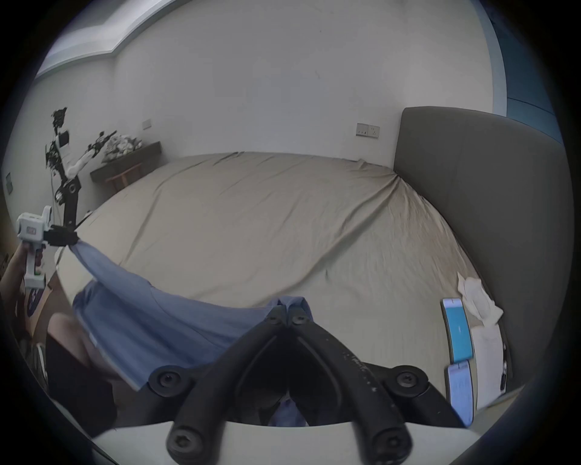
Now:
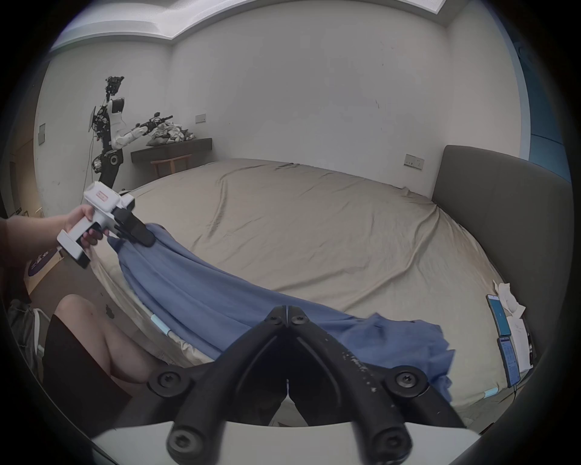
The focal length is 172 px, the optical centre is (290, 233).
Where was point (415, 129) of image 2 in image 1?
[365, 94]
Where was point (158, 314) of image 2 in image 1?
[92, 334]
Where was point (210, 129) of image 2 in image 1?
[157, 131]
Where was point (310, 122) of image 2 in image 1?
[248, 106]
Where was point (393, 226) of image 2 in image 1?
[317, 215]
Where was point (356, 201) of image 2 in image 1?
[283, 189]
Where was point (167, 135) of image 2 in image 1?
[116, 150]
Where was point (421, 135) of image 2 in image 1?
[373, 101]
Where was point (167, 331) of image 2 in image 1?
[98, 346]
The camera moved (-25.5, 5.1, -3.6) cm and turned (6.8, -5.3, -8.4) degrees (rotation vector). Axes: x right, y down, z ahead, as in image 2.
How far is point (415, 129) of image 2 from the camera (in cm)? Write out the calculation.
Same point in image 1: (365, 94)
Lens distortion: too large to triangulate
Estimated depth ≈ 97.2 cm
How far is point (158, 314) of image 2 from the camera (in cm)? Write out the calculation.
Same point in image 1: (92, 334)
Lens distortion: too large to triangulate
Estimated depth ≈ 21.0 cm
